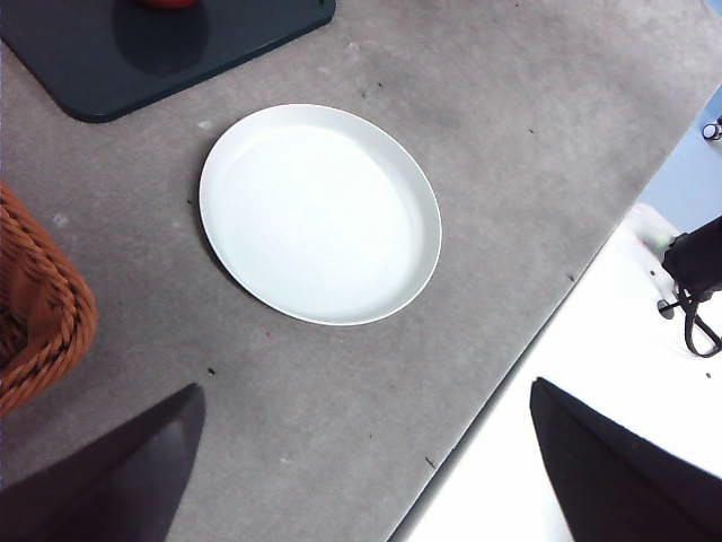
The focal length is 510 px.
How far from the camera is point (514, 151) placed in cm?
50.7

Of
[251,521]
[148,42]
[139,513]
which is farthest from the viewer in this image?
[148,42]

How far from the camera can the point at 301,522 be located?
0.311 metres

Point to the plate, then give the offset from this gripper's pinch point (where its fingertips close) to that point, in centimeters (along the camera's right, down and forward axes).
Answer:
[318, 212], offset (-4.0, -7.5, 27.2)

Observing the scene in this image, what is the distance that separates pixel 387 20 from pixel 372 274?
28.4cm

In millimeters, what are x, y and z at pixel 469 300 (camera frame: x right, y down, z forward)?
(82, 24, 418)

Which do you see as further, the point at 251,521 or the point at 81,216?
the point at 81,216

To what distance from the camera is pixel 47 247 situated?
260mm

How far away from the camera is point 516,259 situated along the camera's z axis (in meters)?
0.453

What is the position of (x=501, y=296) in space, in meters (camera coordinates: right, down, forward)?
(0.111, 0.021, 0.431)

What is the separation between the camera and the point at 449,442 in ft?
1.193

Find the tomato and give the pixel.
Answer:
(170, 3)

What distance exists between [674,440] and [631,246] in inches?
7.27

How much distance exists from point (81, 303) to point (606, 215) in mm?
467

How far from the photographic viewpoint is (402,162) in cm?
43.2

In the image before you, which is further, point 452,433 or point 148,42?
point 148,42

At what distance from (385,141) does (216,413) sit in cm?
25.2

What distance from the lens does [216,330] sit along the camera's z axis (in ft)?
1.105

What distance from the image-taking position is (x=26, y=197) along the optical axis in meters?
0.327
